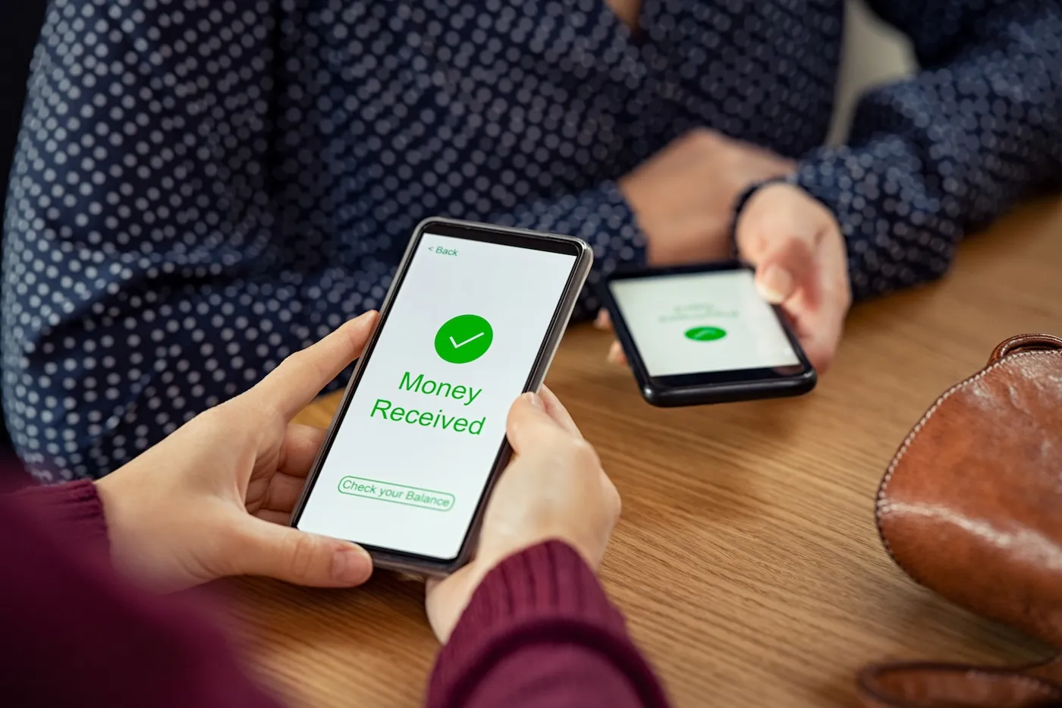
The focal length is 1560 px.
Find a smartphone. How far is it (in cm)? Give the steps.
Location: (441, 391)
Opposite edges: (368, 548), (520, 232)
Span in pixels = sqrt((520 - 368)^2 + (548 - 232)^2) = 351 px
Physical span: about 14.2 cm
Depth = focal length * physical span / span in pixels = 1560 * 14.2 / 351 = 63.1 cm
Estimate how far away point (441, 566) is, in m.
0.582
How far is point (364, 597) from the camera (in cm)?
60.0
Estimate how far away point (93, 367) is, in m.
0.727
